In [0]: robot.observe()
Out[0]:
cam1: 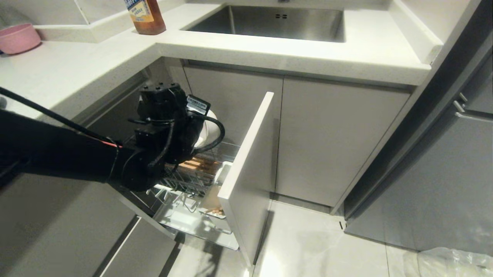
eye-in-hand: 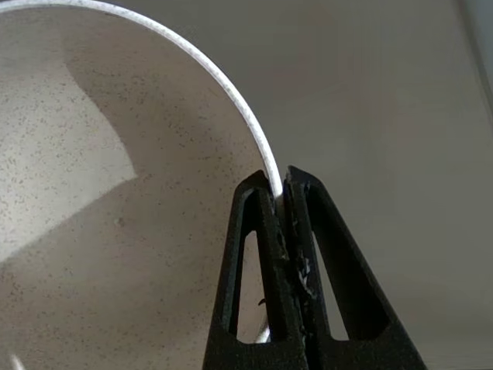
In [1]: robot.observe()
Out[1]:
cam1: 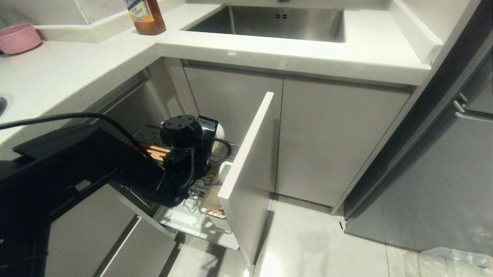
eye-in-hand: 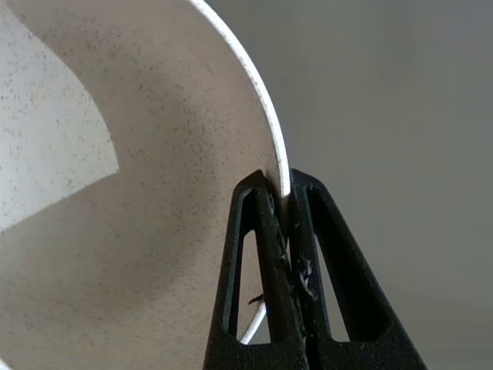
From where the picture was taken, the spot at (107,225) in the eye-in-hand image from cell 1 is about 0.176m away.
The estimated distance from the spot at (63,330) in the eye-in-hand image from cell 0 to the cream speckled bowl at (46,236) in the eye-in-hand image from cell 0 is 0.035m.
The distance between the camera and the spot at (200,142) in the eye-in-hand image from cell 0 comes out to 0.166m.
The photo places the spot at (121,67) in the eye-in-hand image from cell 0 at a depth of 0.156m.
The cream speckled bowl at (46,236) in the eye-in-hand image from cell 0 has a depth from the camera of 0.184m.
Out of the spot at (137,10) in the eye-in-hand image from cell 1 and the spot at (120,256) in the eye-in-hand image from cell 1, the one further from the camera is the spot at (120,256) in the eye-in-hand image from cell 1.
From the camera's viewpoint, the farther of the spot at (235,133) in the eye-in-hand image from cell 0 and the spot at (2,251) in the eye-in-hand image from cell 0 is the spot at (2,251) in the eye-in-hand image from cell 0.
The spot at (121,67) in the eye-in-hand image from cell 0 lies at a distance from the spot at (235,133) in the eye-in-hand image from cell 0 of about 0.041m.
